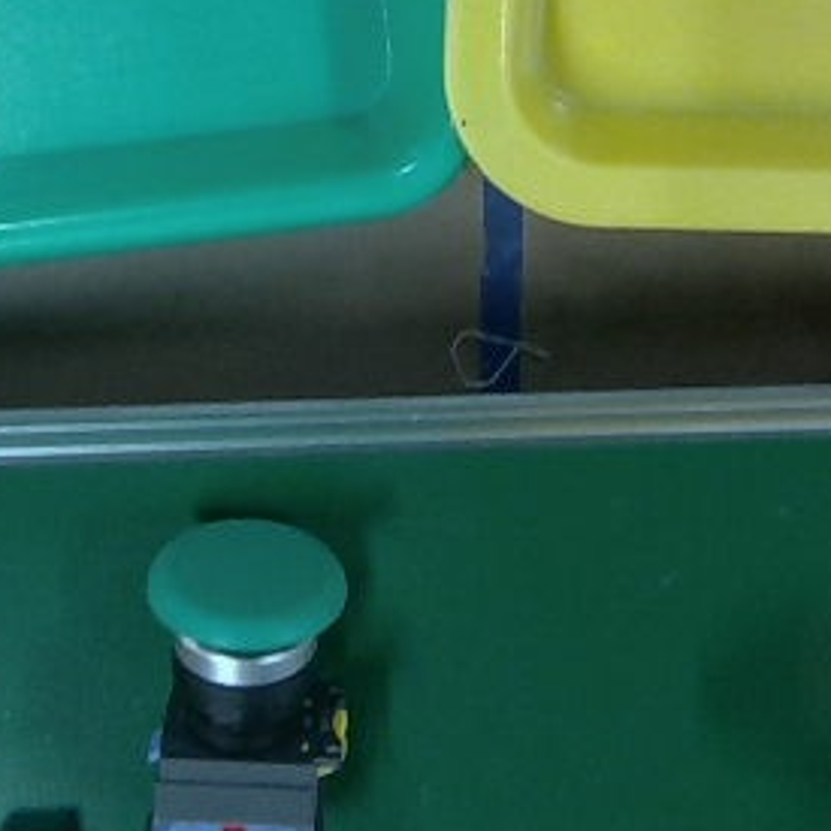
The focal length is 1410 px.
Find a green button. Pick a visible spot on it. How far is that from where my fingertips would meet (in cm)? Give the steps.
Where the fingertips would meet: pixel (502, 829), depth ≈ 16.0 cm
Green button: pixel (249, 587), depth ≈ 27.7 cm
Forward = object depth - fingertip depth = 27.7 - 16.0 = 11.7 cm
Right of the fingertips ≈ -4.1 cm
Down from the fingertips ≈ -0.6 cm
Total distance = √(forward² + right² + down²) = √(11.7² + (-4.1)² + (-0.6)²) = 12.4 cm
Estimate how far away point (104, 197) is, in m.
0.321
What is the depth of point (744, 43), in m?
0.335
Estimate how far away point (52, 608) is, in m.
0.293
